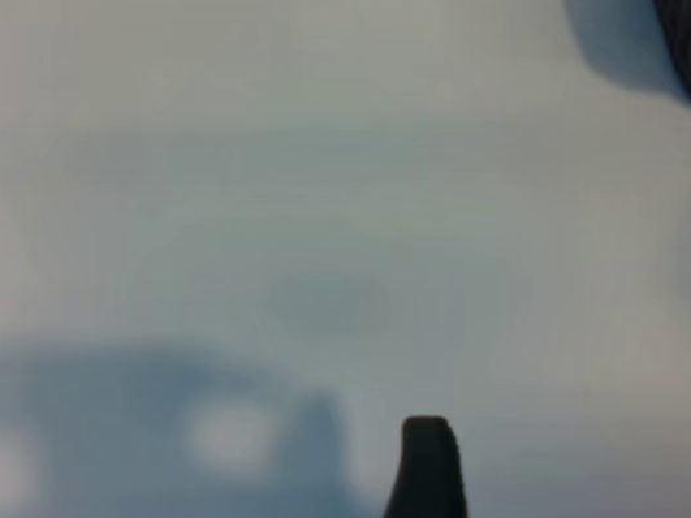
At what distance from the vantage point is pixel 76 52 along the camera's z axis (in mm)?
268

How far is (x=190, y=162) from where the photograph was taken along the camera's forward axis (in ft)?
0.84

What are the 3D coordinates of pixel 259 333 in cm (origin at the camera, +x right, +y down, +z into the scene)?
(-3.0, 2.6, 23.7)

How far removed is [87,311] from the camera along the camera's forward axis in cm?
23.8

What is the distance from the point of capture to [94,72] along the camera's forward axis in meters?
0.27

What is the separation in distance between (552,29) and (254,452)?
21.2 cm

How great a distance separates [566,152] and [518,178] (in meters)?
0.02

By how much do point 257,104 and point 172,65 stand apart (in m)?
0.04

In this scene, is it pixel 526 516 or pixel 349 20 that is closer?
pixel 526 516

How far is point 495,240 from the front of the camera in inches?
9.92

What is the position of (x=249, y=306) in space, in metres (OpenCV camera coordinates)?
(-0.034, 0.017, 0.240)

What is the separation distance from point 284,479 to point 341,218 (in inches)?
3.69

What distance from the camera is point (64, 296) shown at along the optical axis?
9.42 inches

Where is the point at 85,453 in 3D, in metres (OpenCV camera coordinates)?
(-0.086, 0.064, 0.225)

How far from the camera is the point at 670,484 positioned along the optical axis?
22.6 centimetres

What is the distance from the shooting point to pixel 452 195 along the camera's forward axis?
257 millimetres

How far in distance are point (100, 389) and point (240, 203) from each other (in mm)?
81

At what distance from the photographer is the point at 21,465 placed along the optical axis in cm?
22.3

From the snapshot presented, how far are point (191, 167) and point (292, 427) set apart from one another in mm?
104
